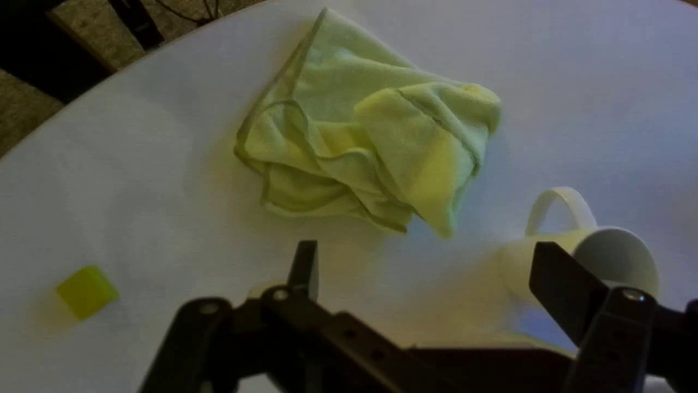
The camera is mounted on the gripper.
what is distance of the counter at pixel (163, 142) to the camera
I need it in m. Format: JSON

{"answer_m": 0.346}

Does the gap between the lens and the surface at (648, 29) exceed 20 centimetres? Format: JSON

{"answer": true}

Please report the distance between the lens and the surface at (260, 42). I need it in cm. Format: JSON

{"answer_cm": 36.3}

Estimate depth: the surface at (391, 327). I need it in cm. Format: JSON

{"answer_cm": 37.1}

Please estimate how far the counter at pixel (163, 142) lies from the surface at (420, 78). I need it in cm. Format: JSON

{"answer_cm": 23.4}

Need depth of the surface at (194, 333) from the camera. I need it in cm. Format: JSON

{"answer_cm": 9.7}

